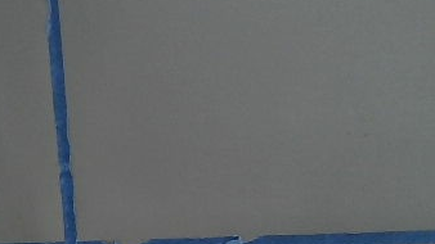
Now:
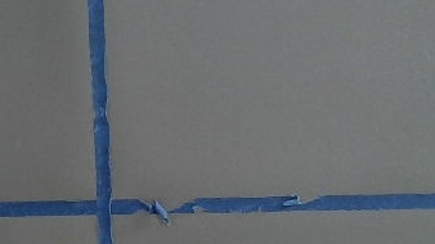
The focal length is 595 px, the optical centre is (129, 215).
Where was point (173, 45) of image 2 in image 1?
[124, 108]
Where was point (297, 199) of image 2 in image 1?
[239, 239]
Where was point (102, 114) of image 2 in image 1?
[66, 169]
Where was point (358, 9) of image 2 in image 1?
[285, 72]
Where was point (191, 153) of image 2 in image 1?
[144, 200]
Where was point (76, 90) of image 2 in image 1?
[44, 148]
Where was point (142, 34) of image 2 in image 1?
[98, 99]
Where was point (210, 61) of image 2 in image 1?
[157, 120]
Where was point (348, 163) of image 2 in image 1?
[283, 207]
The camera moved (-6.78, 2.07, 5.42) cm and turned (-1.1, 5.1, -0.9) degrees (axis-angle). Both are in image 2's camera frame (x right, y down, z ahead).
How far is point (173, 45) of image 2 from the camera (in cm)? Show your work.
Same point in image 1: (124, 108)
Lens distortion: small
With the camera's turn undone = (124, 108) rotated by (1.1, -5.1, 0.9) degrees = (73, 95)
Shift in x = 73 − 173 = -100 px
Pixels from centre = 73 − 129 = -56 px
Depth = (focal length × move right − pixels from centre × move ahead) ÷ shift = (595 × (-6.78) − (-56) × 5.42) ÷ (-100) = (-4034.1 − (-303.52)) ÷ (-100) = -3730.58 ÷ (-100) = 37.3 cm
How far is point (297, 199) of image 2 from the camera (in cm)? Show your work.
Same point in image 1: (239, 239)
Lens distortion: small
With the camera's turn undone = (239, 239) rotated by (1.1, -5.1, 0.9) degrees = (185, 229)
Shift in x = 185 − 297 = -112 px
Pixels from centre = 185 − 129 = 56 px
Depth = (focal length × move right − pixels from centre × move ahead) ÷ shift = (595 × (-6.78) − 56 × 5.42) ÷ (-112) = (-4034.1 − 303.52) ÷ (-112) = -4337.62 ÷ (-112) = 38.7 cm
